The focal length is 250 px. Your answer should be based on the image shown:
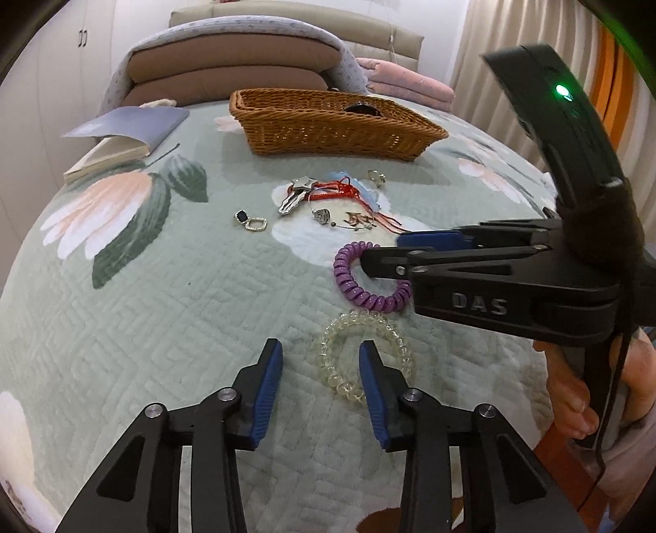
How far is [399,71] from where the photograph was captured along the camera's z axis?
1017 millimetres

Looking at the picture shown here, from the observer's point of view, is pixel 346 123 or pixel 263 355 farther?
pixel 346 123

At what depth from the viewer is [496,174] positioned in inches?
16.60

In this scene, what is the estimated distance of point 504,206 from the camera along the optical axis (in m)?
0.302

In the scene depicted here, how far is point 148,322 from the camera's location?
11.8 centimetres

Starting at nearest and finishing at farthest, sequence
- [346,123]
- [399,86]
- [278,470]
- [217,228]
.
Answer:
[278,470], [217,228], [346,123], [399,86]

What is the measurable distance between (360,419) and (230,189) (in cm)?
21.1

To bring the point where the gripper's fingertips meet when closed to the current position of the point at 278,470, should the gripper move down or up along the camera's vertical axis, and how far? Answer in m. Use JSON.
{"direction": "down", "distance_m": 0.047}

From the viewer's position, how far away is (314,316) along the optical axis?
5.46 inches

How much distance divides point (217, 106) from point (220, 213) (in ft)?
1.684

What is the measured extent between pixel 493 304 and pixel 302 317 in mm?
97

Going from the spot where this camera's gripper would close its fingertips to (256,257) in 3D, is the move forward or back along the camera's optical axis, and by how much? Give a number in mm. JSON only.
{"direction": "forward", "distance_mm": 31}

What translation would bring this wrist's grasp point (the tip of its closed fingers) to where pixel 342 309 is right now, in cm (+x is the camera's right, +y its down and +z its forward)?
(1.2, -1.8, 1.4)

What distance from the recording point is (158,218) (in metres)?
0.177

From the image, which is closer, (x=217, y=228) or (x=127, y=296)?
(x=127, y=296)

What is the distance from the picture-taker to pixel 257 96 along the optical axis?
0.317 m

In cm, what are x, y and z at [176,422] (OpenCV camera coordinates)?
(-4.7, 4.5, 6.2)

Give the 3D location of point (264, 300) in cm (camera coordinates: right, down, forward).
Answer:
(-3.3, 1.1, 14.1)

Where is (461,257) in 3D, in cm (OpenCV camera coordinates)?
(5.4, -0.9, 8.8)

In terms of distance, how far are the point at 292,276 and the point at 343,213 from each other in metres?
0.082

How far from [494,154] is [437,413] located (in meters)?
0.872

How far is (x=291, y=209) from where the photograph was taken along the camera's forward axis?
199mm

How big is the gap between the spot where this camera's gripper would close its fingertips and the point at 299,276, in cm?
4.8

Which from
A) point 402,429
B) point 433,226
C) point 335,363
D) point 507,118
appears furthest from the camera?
point 507,118

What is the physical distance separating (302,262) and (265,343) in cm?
6.1

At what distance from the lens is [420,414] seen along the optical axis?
2.57 inches

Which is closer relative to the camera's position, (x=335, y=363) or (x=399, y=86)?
(x=335, y=363)
